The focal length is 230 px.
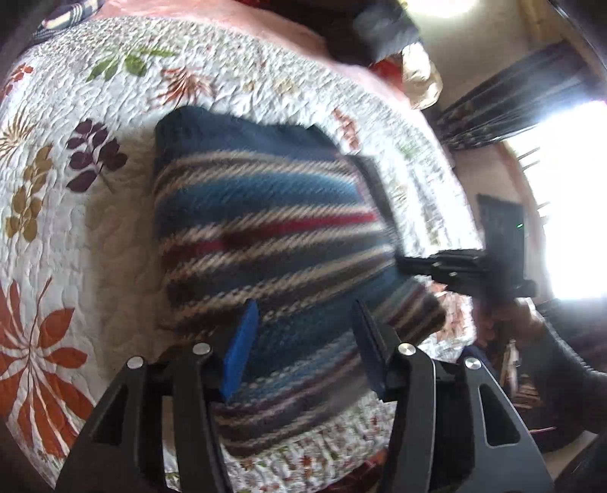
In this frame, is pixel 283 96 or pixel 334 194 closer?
pixel 334 194

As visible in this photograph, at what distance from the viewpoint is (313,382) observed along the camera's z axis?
0.425ft

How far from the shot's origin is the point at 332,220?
17.0cm

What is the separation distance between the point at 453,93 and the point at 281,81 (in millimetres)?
2695

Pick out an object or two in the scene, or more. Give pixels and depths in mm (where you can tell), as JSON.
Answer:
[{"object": "knitted sweater", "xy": [266, 228], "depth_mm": 137}, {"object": "floral quilt", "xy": [76, 235]}, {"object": "bright window", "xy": [569, 190]}]

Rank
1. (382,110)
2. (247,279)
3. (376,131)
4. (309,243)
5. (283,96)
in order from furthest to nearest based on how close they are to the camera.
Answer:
(382,110) → (376,131) → (283,96) → (309,243) → (247,279)

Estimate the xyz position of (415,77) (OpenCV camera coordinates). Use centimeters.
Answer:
(39.7, -61.6, 59.4)

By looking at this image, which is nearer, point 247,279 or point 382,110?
point 247,279

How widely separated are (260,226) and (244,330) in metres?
0.064

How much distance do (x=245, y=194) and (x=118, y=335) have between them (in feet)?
0.396

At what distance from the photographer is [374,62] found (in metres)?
0.420

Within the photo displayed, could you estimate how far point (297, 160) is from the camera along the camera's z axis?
0.177 m

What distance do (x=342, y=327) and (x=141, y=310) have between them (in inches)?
5.32

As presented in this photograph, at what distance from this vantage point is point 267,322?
0.410 ft

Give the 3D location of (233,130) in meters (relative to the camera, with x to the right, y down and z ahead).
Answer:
(-0.053, -0.089, 0.152)

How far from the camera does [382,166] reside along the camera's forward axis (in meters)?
0.360

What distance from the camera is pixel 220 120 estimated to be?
149 mm

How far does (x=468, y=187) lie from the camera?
1.942 metres
